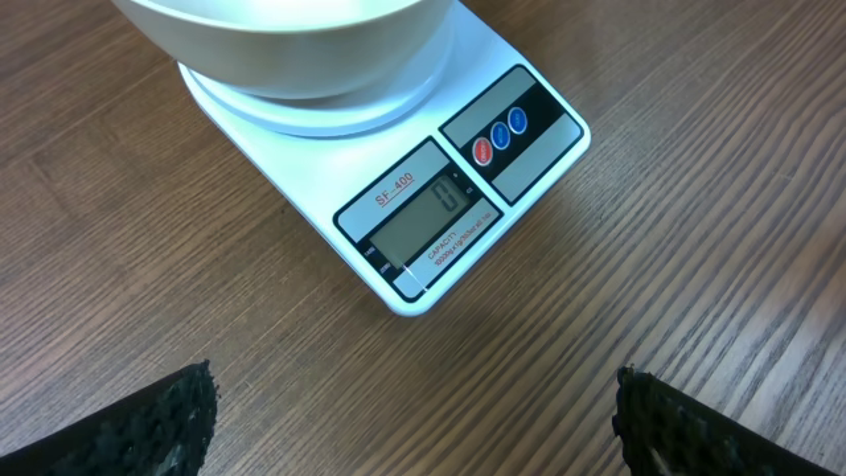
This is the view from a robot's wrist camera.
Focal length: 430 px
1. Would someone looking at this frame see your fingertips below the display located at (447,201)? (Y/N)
Y
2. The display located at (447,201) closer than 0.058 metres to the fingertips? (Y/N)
N
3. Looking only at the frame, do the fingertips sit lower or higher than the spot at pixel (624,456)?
higher
